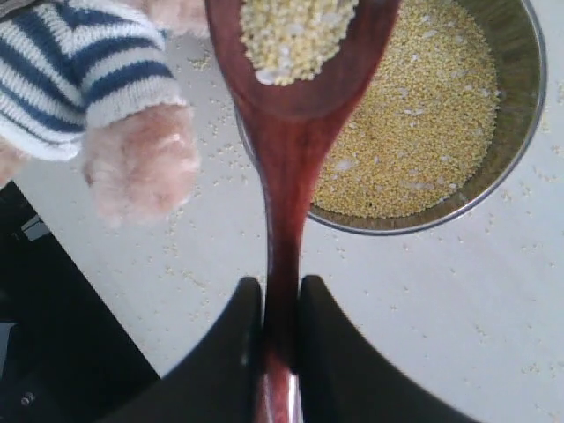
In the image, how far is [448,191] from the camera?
0.217 m

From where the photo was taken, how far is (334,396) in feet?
0.217

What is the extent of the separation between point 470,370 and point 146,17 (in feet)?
0.895

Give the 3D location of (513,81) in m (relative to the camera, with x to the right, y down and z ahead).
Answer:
(0.107, -0.052, 0.202)

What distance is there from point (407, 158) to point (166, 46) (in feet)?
0.574

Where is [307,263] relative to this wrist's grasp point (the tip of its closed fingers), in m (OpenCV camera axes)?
(0.019, 0.015, 0.171)

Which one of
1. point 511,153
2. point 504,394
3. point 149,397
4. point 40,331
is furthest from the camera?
point 40,331

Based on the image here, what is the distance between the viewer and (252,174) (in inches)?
11.47

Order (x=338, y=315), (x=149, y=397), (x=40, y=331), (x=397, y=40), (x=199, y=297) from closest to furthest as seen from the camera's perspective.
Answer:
(x=149, y=397) < (x=338, y=315) < (x=397, y=40) < (x=199, y=297) < (x=40, y=331)

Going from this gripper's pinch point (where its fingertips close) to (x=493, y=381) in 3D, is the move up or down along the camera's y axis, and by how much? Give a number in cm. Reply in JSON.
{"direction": "down", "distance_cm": 8.5}

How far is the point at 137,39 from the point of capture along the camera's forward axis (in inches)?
7.66

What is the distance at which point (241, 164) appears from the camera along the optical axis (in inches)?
11.49

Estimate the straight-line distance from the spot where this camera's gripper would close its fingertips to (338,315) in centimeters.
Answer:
2.9

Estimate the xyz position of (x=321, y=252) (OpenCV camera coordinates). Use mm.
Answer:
(27, 39, 287)

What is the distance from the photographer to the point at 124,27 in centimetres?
19.1

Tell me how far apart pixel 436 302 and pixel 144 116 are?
0.205 m

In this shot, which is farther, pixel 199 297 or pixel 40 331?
pixel 40 331

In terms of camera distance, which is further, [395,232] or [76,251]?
[76,251]

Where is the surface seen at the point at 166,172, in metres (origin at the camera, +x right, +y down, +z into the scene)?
(-0.049, -0.009, 0.190)

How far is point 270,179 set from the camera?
3.88 inches

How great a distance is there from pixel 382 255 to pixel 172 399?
228mm

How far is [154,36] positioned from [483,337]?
253mm

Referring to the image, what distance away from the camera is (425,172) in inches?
8.64

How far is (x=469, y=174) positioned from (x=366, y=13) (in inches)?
5.62

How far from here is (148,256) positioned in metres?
0.323

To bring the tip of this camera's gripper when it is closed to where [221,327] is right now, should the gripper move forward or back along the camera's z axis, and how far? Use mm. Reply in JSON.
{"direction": "back", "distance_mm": 31}
